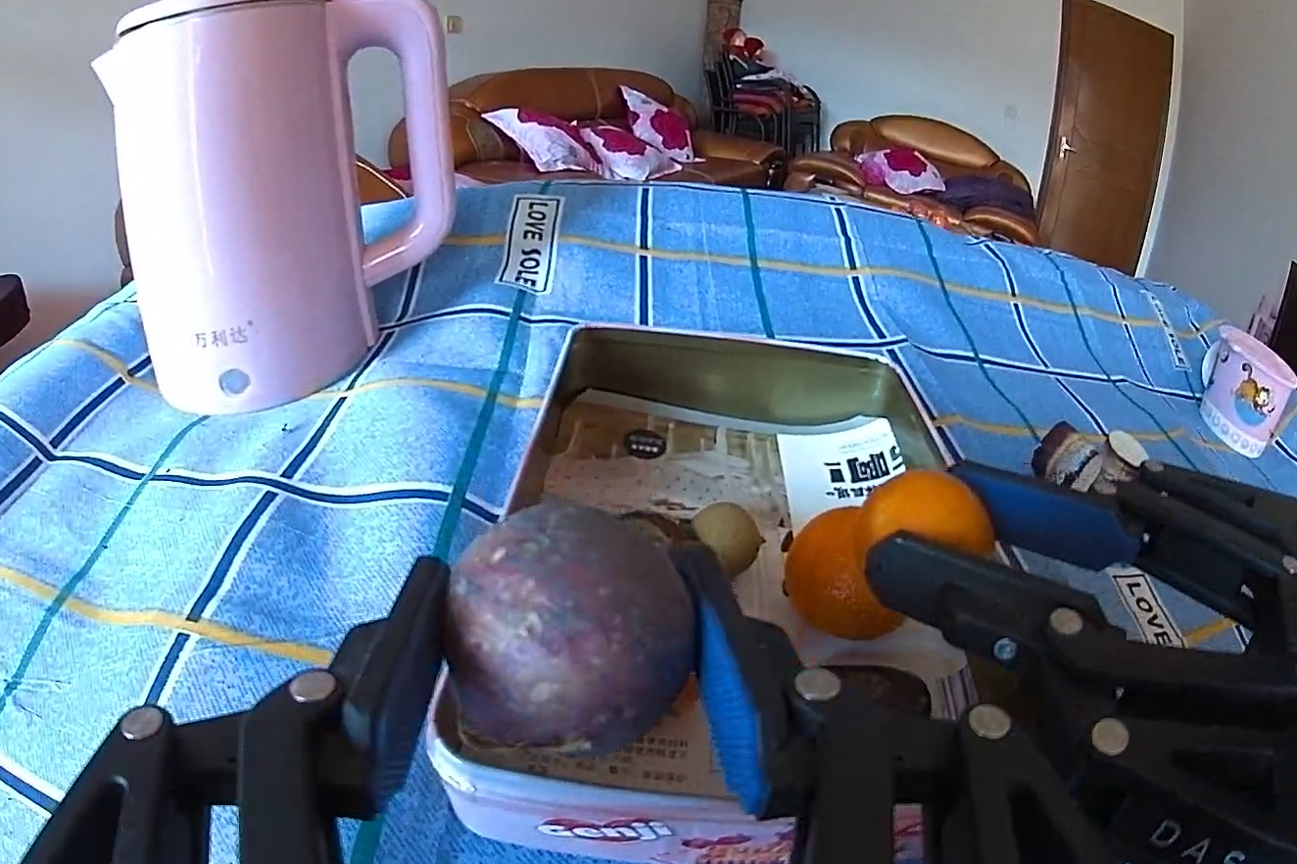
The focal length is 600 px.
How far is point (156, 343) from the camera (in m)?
0.26
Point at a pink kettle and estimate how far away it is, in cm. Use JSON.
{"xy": [253, 264], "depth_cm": 25.4}
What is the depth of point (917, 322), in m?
0.35
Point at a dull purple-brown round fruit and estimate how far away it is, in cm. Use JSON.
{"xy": [569, 617], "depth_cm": 8.8}
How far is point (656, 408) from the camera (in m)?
0.28
